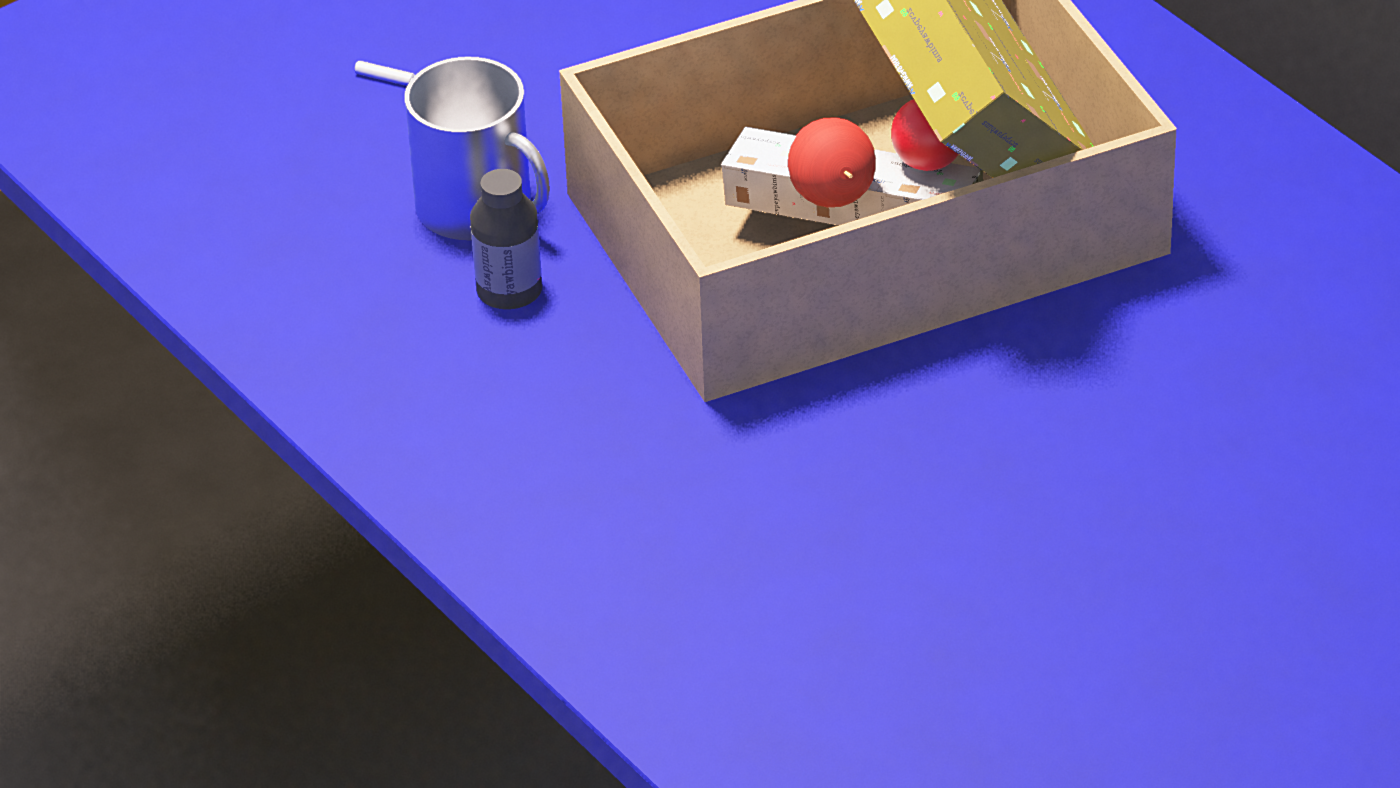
Prompt: For this image, determine the depth of the bottle @ <505, 242>.
Response: 3.39 m

Prompt: Compute the depth of the point at <1340, 526> in camera coordinates.
Response: 3.24 m

Prompt: Give me the depth of the mug @ <466, 139>.
Response: 3.43 m

Prompt: what depth is the point at <527, 79> at
Response: 3.63 m

Prompt: If I drew a straight line from the bottle @ <505, 242> to the mug @ <466, 139>, how long would it be?
Response: 0.09 m

